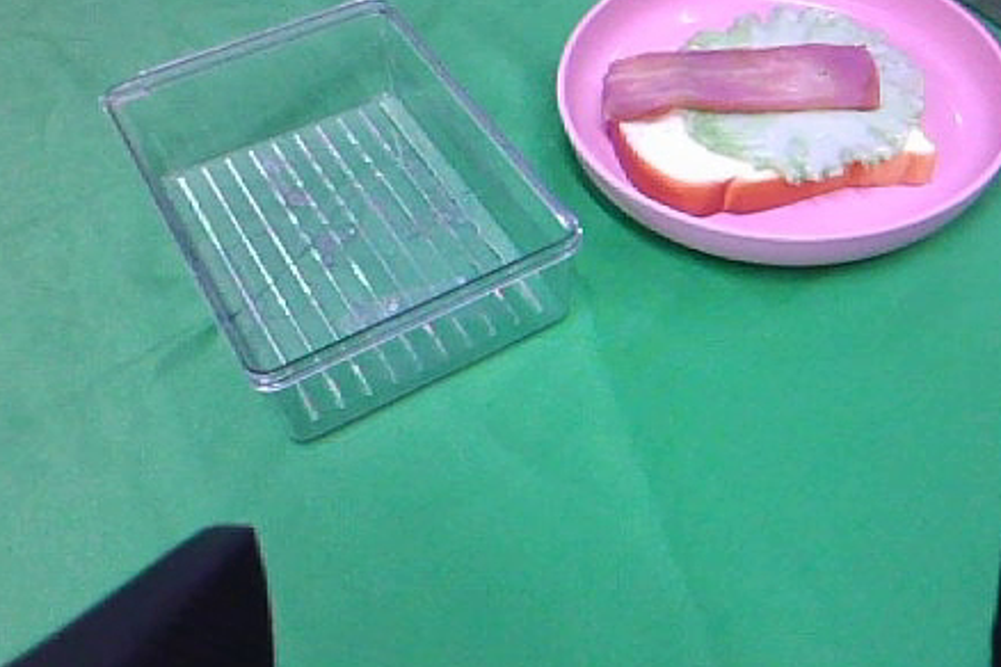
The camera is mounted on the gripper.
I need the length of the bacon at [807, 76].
125 millimetres
